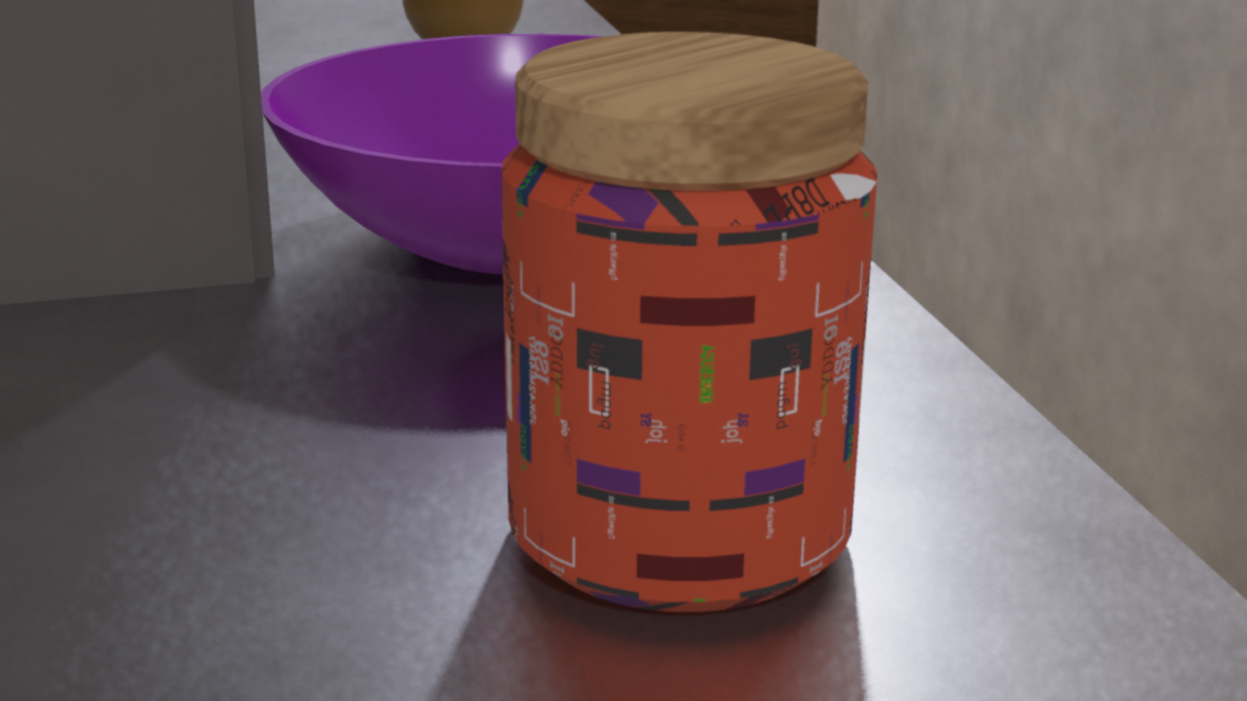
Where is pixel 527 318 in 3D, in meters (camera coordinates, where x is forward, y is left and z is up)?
(0.325, 0.019, 0.006)

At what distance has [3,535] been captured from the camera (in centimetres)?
36.3

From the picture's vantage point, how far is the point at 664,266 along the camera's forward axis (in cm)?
30.2

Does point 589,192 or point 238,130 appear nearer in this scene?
point 589,192

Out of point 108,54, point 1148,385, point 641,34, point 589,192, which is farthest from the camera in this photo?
point 1148,385

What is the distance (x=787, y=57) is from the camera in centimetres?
33.4

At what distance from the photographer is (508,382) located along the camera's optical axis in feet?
1.123

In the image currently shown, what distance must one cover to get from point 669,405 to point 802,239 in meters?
0.040

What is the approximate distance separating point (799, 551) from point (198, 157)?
0.243 meters

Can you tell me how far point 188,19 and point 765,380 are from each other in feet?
0.790

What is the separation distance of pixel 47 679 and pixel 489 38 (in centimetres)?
34.6

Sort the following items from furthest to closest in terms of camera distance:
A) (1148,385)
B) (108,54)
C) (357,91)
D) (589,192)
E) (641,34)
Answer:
(1148,385)
(357,91)
(108,54)
(641,34)
(589,192)

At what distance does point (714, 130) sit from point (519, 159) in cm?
4.7

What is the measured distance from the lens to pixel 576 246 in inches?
12.12

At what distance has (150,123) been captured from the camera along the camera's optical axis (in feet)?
1.581

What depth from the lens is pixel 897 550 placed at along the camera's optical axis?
0.361 metres

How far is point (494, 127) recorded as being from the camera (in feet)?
1.971

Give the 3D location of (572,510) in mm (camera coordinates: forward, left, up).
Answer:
(330, 10, -32)

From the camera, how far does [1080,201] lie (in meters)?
0.901

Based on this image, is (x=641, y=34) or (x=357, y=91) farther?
(x=357, y=91)

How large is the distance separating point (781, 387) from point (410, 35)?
1.828 ft

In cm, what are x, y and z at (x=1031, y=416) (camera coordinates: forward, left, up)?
(42.5, -10.3, -1.7)

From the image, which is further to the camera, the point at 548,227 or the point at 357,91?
the point at 357,91
